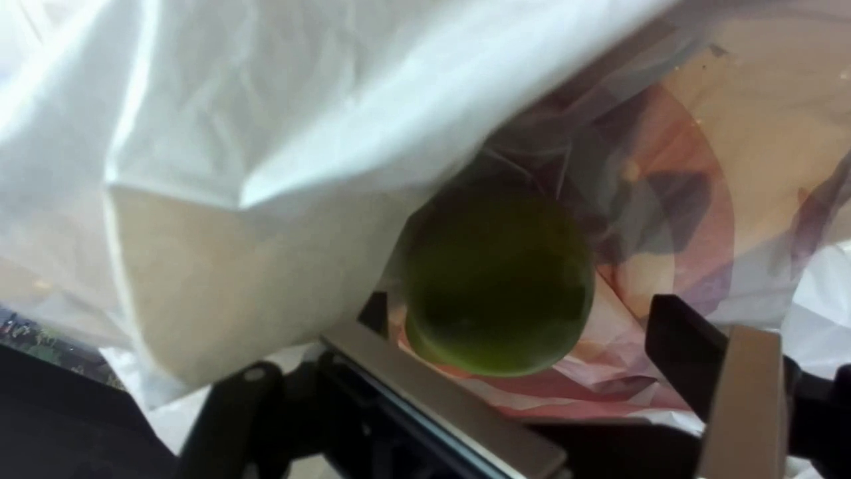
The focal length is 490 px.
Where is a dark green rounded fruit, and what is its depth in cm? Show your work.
Pixel: (498, 285)
Opposite edges: (401, 275), (593, 283)
Size in the image = √((593 - 401)² + (283 - 275)²) = 192 px
Actual size ≈ 6.1 cm
Depth = focal length · actual size / size in the image = 490 · 6.1 / 192 = 15.6 cm
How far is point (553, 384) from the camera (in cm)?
24.4
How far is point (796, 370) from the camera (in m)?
0.115
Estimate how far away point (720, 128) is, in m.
0.149
